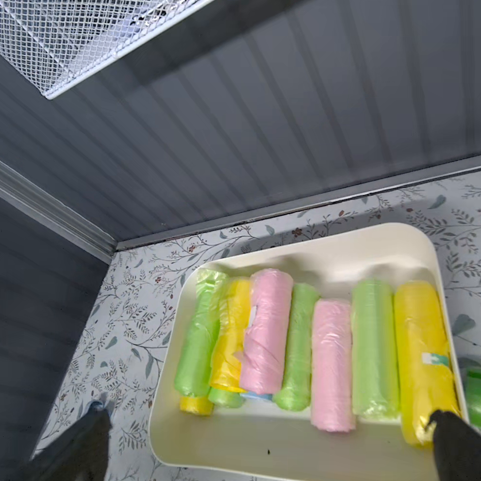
Q1. Of the yellow roll seen at 425,369 or the green roll seen at 292,398, which one would someone be wrong to call the one on the left in this photo?
A1. the yellow roll

Q2. If this photo were mirrored by mistake, on which side of the yellow roll seen at 425,369 would the green roll seen at 292,398 appear, right or left?
A2. right

